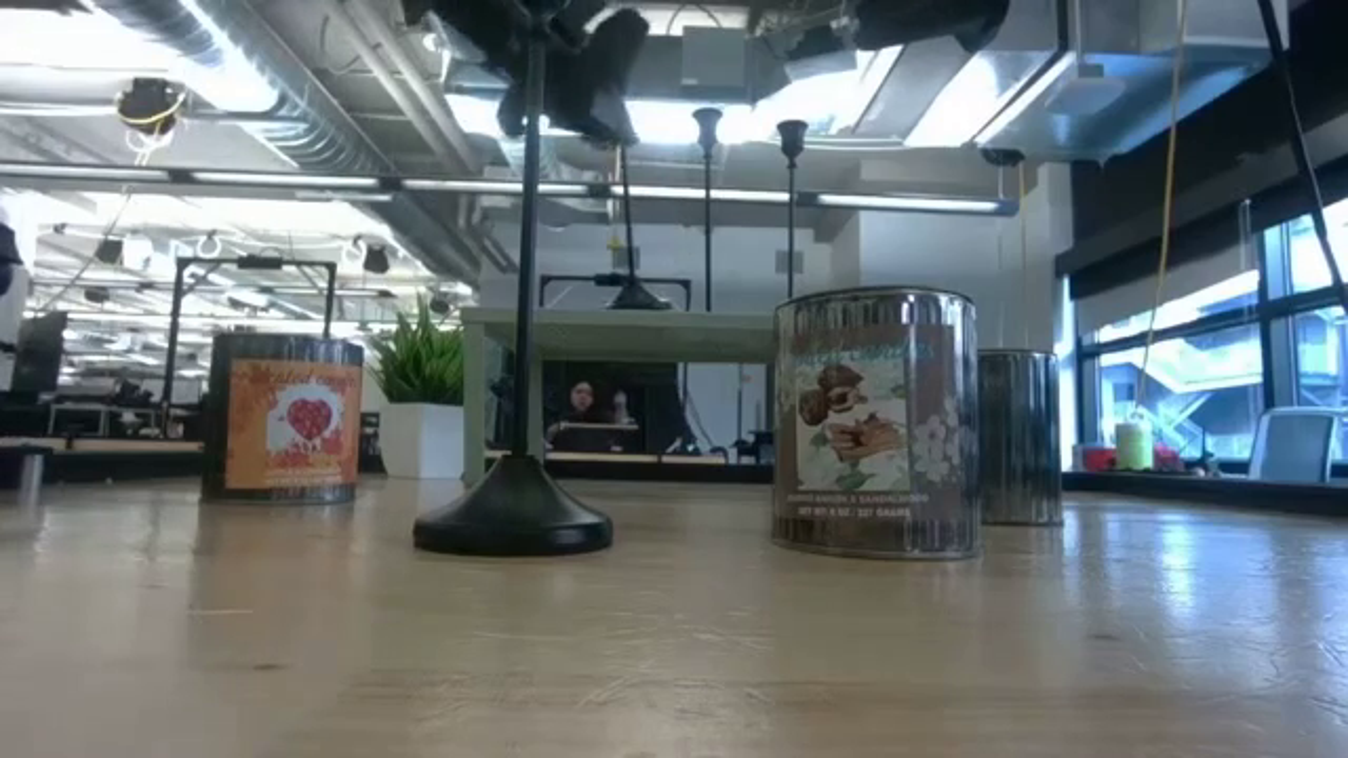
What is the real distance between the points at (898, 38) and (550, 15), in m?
0.296
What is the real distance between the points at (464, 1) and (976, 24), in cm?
36.1
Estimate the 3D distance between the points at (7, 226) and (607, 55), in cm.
39.9
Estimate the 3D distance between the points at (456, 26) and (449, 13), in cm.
1.2
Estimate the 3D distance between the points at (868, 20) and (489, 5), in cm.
30.0
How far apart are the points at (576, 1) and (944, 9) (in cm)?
30.8
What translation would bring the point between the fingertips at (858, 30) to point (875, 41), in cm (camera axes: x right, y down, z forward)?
1.4, -0.1, 1.4
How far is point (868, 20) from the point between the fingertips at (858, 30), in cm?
2.1
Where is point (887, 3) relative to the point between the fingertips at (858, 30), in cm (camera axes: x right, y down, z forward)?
0.9, -0.1, -2.6
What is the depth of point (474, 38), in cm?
54.1
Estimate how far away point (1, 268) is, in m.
0.418
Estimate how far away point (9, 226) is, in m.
0.423
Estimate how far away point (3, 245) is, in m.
0.413
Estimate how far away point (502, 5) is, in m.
0.527
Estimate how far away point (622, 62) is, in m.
0.521
